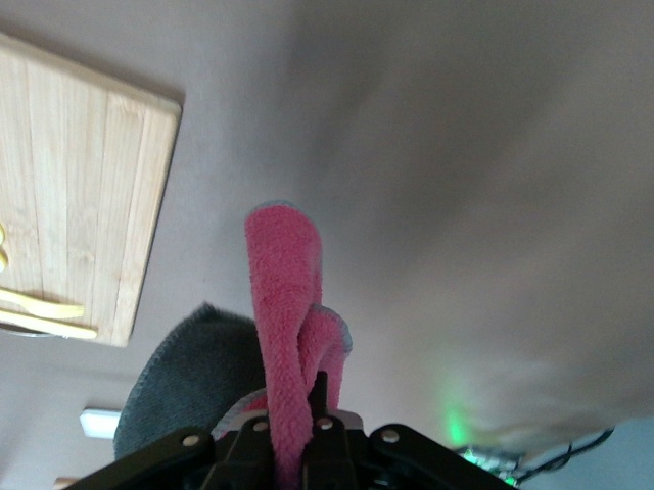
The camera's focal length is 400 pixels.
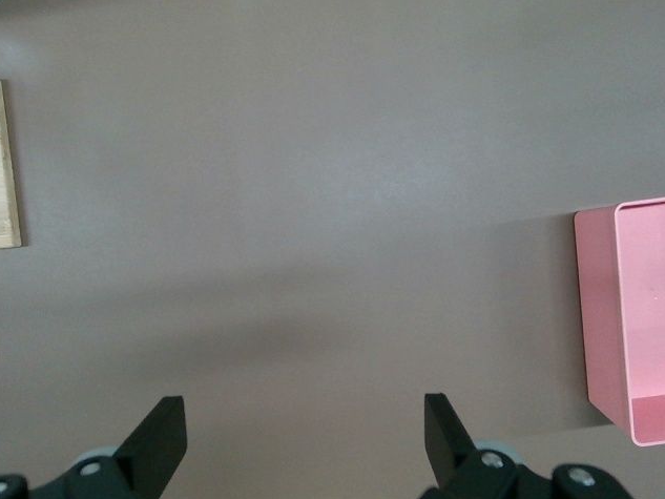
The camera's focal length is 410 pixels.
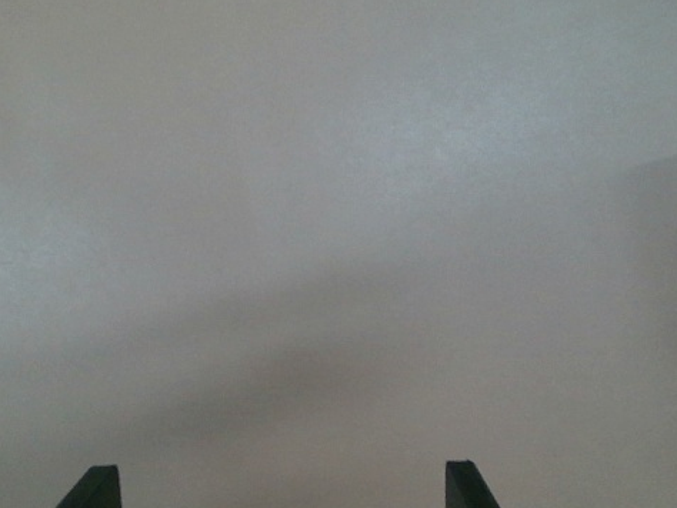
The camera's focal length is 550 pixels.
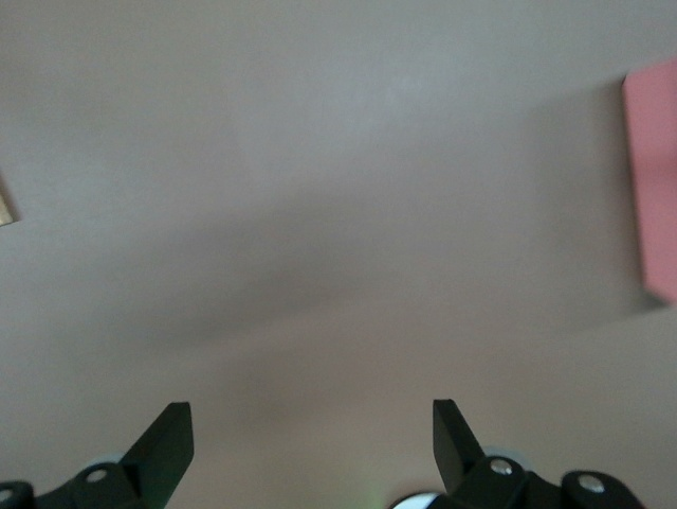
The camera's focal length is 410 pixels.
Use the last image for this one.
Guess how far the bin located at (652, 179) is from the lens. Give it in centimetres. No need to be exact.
I'd say 51 centimeters.
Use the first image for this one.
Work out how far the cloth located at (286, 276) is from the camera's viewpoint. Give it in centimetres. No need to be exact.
Somewhere near 14 centimeters.
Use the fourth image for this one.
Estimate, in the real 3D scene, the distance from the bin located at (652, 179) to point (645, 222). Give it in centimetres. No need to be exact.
Looks like 7 centimeters.
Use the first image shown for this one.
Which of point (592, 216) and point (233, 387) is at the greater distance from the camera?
Point (592, 216), it's more distant.
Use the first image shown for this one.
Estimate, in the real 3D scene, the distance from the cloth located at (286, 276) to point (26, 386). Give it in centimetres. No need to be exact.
Close to 63 centimeters.
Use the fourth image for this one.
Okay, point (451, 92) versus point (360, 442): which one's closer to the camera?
Point (451, 92) is nearer.
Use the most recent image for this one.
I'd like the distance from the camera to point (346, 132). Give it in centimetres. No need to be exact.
I'd say 52 centimeters.
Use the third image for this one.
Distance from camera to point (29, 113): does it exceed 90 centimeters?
no
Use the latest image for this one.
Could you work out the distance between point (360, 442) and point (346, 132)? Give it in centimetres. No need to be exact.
Straight line: 47 centimeters.
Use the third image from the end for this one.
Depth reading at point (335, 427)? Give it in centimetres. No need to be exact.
Around 62 centimeters.
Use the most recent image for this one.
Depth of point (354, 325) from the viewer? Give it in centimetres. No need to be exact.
Around 59 centimeters.
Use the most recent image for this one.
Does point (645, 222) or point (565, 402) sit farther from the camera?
I think point (565, 402).
